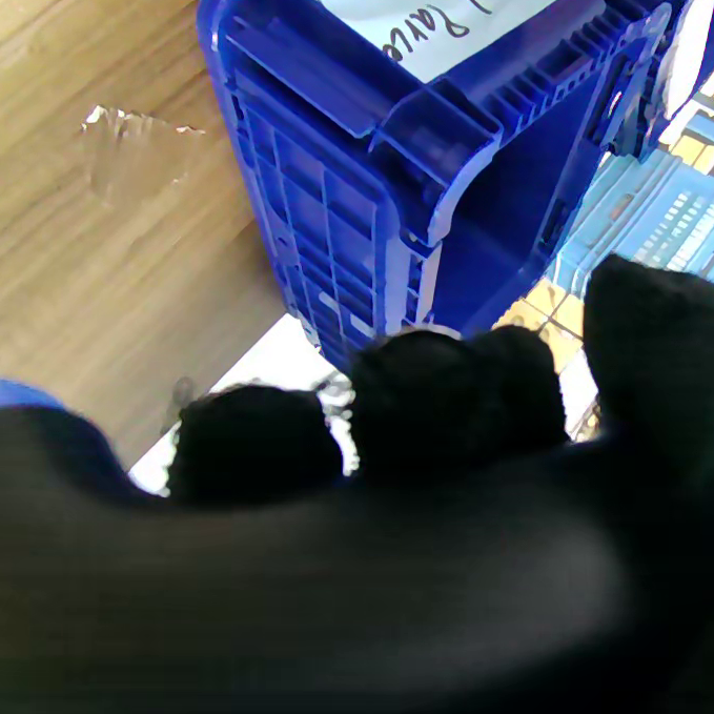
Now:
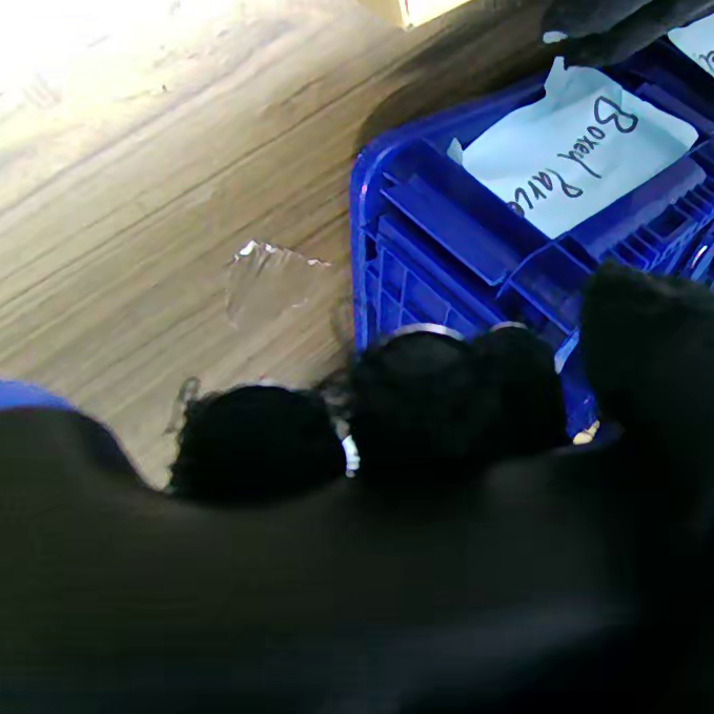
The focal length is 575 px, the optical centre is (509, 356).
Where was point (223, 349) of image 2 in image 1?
[102, 232]
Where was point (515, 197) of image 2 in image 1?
[391, 39]
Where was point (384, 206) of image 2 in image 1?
[237, 57]
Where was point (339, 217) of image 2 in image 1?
[200, 75]
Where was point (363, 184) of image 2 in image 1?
[212, 32]
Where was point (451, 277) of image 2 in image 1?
[319, 133]
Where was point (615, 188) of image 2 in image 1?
[504, 25]
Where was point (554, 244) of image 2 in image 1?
[428, 89]
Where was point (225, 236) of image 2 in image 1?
[62, 101]
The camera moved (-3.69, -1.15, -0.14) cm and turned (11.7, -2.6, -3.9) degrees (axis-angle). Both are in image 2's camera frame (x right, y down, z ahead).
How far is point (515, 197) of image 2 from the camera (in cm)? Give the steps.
Same point in image 1: (391, 39)
Lens distortion: small
Without the rotation = (391, 39) rotated by (-11.7, 2.6, 3.9) degrees = (443, 174)
Parallax in x = 443 - 515 = -72 px
Pixels from centre = 443 - 509 = -66 px
Depth = (focal length * move right - pixels from centre * move ahead) / parallax = (575 * (-3.69) - (-66) * (-0.14)) / (-72) = (-2121.75 - 9.24) / (-72) = -2130.99 / (-72) = 29.6 cm
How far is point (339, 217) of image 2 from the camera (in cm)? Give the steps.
Same point in image 1: (200, 75)
Lens distortion: small
Without the rotation = (200, 75) rotated by (-11.7, 2.6, 3.9) degrees = (268, 196)
Parallax in x = 268 - 339 = -71 px
Pixels from centre = 268 - 509 = -241 px
Depth = (focal length * move right - pixels from centre * move ahead) / parallax = (575 * (-3.69) - (-241) * (-0.14)) / (-71) = (-2121.75 - 33.74) / (-71) = -2155.49 / (-71) = 30.4 cm
